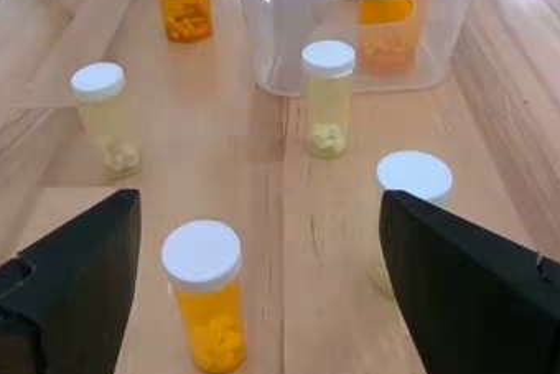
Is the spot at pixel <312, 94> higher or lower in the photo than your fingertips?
Higher.

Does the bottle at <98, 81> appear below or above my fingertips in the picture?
Above.

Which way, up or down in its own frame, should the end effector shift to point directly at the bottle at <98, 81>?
down

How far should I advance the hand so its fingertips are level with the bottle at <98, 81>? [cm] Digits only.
16

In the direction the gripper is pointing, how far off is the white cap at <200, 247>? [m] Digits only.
0.05

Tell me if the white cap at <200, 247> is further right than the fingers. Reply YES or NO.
NO.

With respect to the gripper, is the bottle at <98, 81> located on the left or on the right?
left

